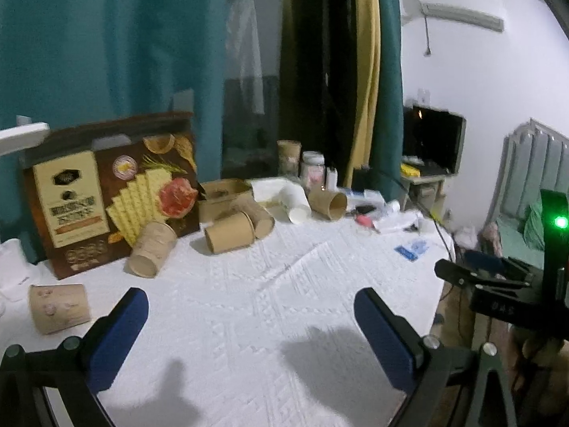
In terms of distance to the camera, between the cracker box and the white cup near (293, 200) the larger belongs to the white cup.
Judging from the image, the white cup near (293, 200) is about 11 centimeters long.
